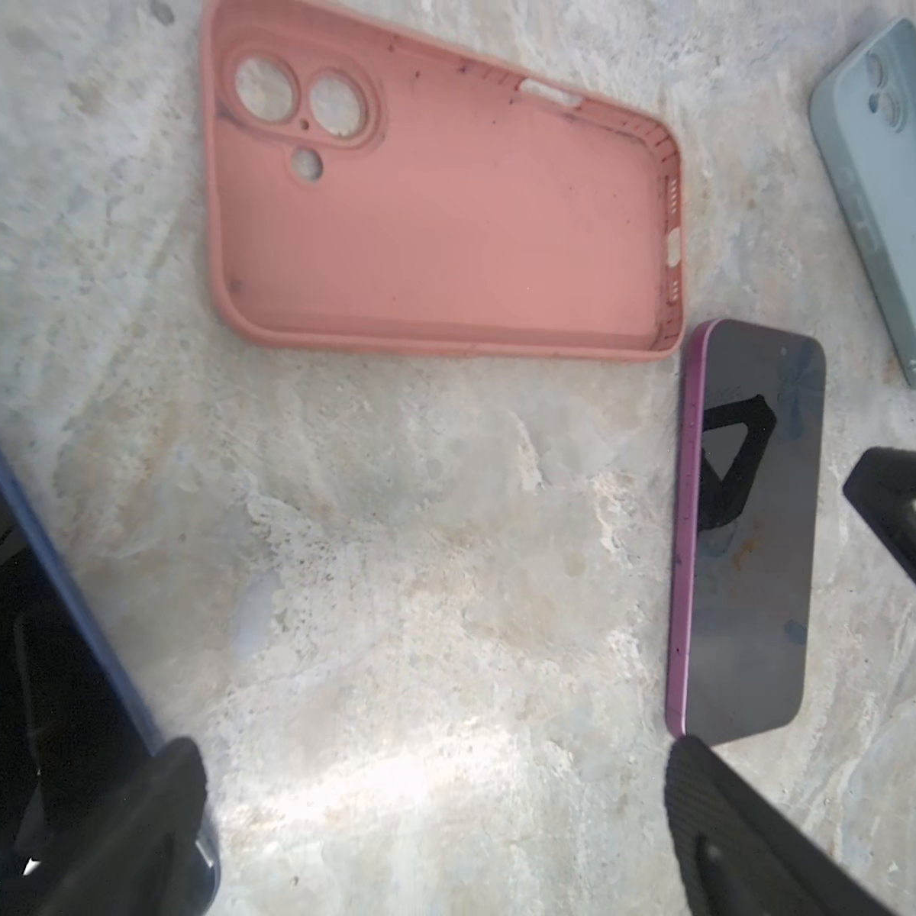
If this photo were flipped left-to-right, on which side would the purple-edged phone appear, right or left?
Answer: left
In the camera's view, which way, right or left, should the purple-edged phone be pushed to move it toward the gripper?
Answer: left
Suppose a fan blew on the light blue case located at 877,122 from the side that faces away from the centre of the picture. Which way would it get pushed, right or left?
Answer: left
